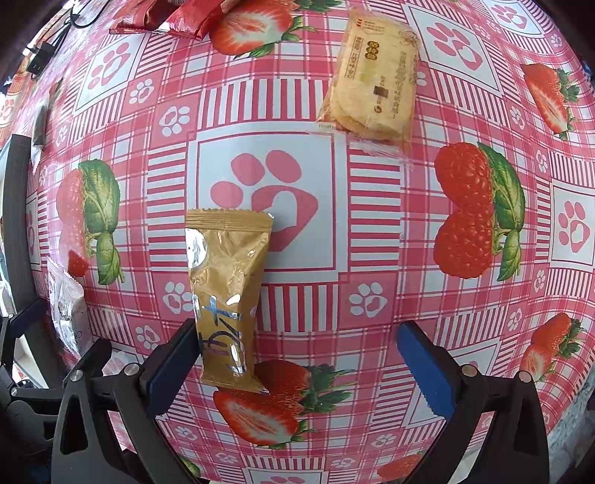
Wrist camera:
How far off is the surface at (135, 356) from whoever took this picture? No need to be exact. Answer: Somewhere near 5 in.
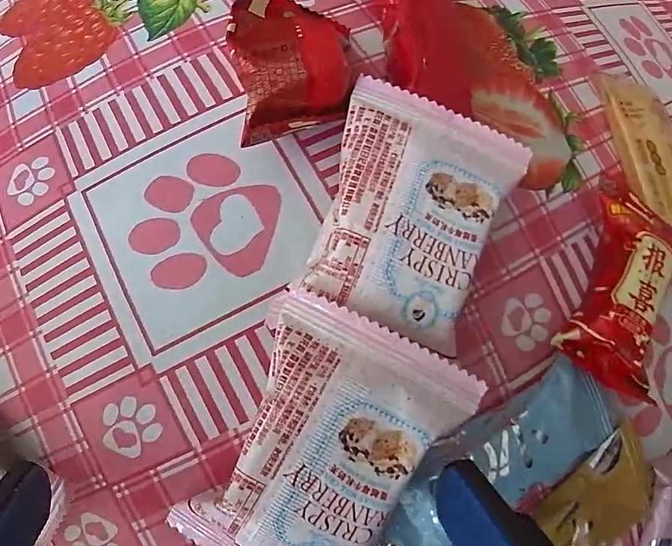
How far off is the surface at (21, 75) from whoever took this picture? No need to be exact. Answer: Somewhere near 9 in.
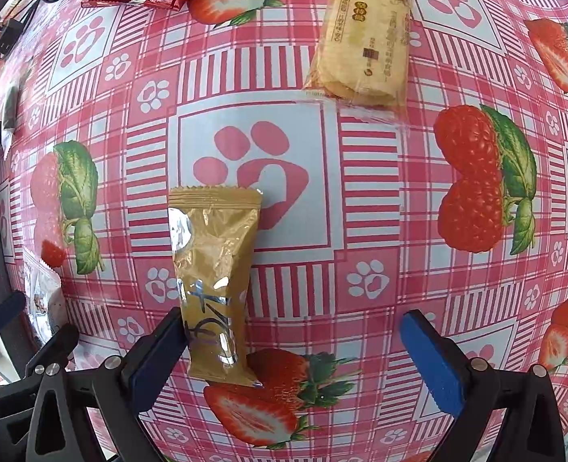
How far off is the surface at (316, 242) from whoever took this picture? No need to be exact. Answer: Somewhere near 5 in.
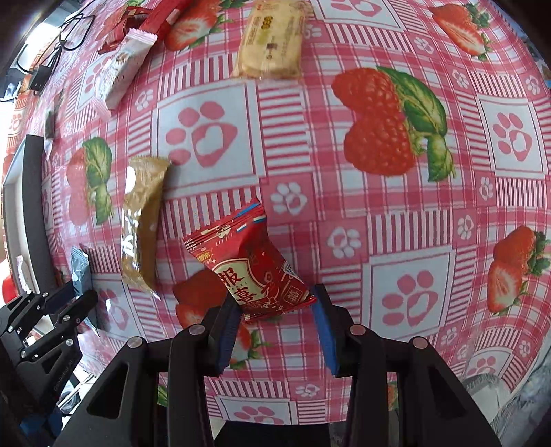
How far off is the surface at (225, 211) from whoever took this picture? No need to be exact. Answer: Somewhere near 5 in.
